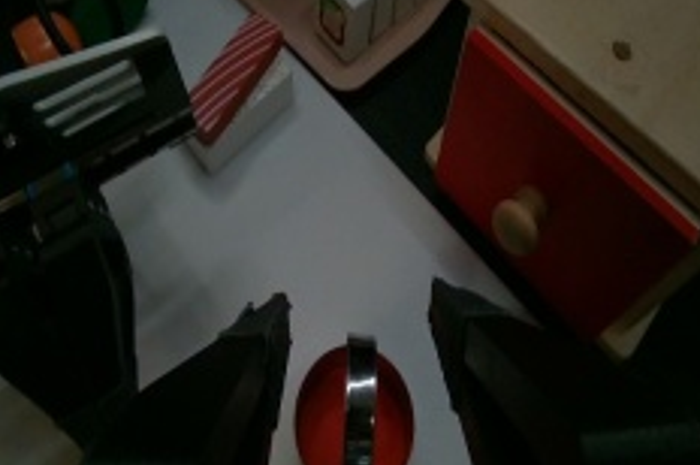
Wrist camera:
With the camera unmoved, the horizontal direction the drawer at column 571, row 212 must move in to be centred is left.
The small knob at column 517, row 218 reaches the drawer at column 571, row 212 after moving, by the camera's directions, 23 mm to the right, 2 mm up and 5 mm back.
